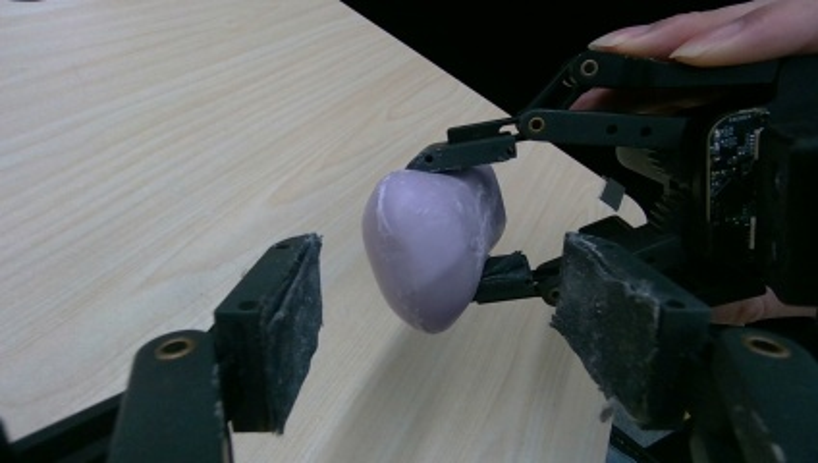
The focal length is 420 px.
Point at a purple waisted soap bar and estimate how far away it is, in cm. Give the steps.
Location: (433, 224)
Edges: (431, 175), (439, 331)
Apparent size = sqrt((439 - 431)^2 + (331 - 175)^2) = 156 px
True size: about 4.9 cm
Depth = focal length * true size / apparent size = 420 * 4.9 / 156 = 13.2 cm
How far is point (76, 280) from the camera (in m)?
0.201
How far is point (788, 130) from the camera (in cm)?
11.4
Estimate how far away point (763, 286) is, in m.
0.138
